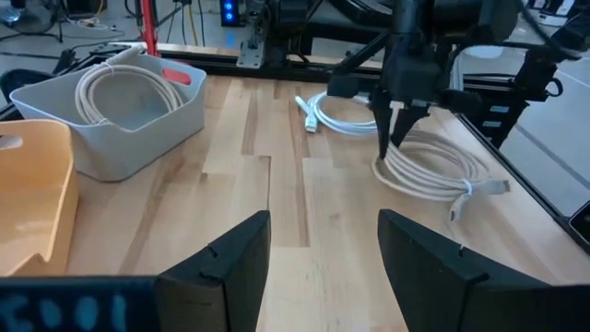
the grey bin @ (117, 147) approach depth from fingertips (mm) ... 215
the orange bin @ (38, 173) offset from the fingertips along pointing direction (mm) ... 197
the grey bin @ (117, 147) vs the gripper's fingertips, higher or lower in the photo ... higher
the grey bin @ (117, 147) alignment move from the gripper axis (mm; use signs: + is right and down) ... -207, 33
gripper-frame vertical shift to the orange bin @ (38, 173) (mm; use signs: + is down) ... 57
